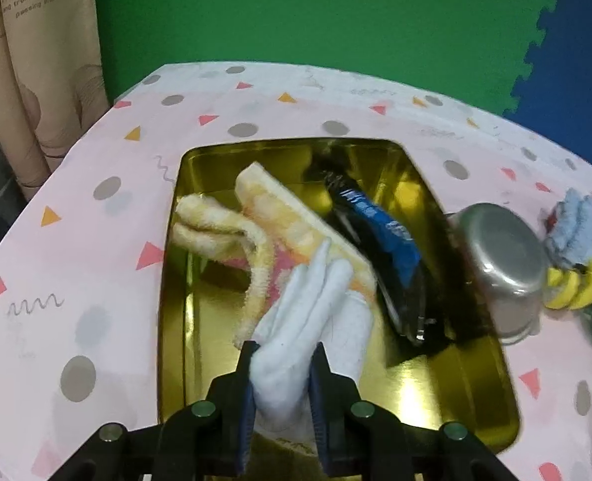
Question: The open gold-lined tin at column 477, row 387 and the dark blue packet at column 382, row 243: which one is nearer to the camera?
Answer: the open gold-lined tin

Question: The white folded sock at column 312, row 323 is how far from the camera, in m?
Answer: 0.114 metres

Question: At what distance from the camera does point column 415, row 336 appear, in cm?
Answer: 15.9 centimetres

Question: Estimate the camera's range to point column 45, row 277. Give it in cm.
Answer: 19.2 centimetres

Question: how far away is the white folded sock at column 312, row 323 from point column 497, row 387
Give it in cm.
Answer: 11.5 centimetres

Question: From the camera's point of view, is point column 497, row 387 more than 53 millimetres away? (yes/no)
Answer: yes

